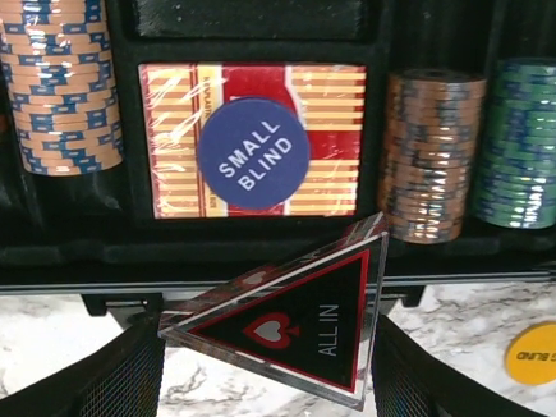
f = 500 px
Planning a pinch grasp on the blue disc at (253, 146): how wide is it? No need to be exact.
~5 cm.
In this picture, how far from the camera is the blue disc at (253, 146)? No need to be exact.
~21 cm.
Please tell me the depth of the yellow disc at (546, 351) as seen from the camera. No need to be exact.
~31 cm.
